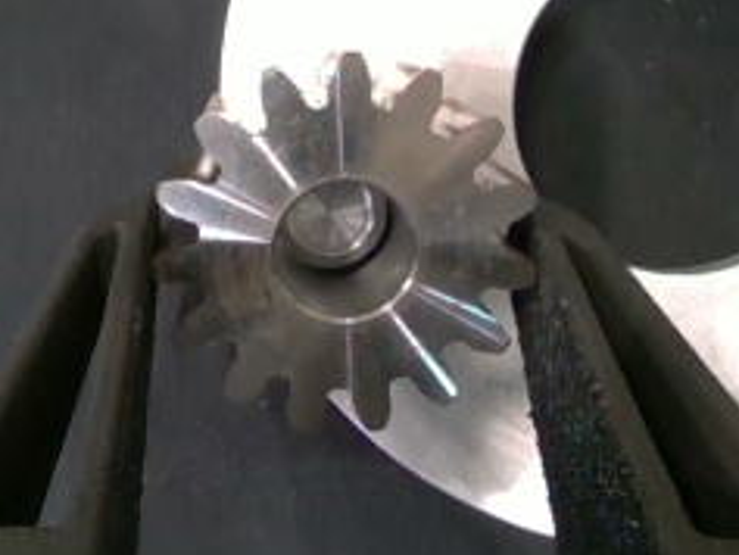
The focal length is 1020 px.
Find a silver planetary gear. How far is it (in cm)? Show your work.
Pixel: (347, 257)
Edge pixels: (185, 304), (510, 177)
Span in the image = sqrt((510 - 185)^2 + (304 - 177)^2) = 349 px
Actual span: about 3.8 cm
Depth = focal length * actual span / span in the image = 1020 * 3.8 / 349 = 11.1 cm
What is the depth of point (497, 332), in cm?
11.1
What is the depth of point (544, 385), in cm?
10.8
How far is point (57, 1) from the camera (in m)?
0.159
